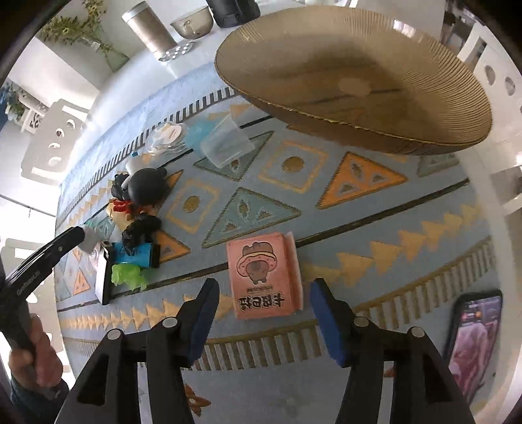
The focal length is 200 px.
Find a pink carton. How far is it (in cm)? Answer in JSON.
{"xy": [263, 265], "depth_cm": 12.6}
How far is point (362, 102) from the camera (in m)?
0.157
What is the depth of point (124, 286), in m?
0.181
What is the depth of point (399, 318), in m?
0.114
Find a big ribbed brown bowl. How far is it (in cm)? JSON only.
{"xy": [354, 77], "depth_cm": 16.6}
